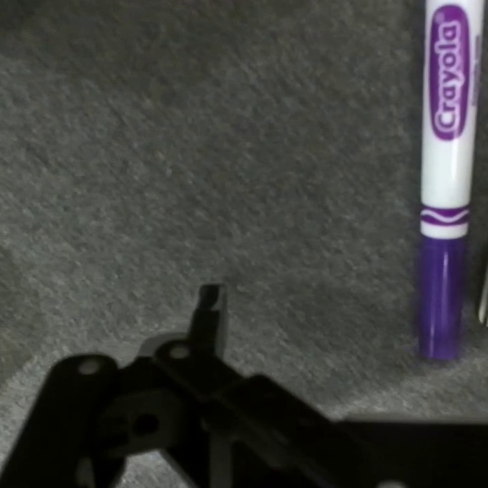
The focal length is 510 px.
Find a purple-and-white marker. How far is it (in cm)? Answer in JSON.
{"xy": [439, 226], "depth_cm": 16.1}
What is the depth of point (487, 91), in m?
0.15
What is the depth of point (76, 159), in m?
0.17
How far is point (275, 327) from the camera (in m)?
0.19
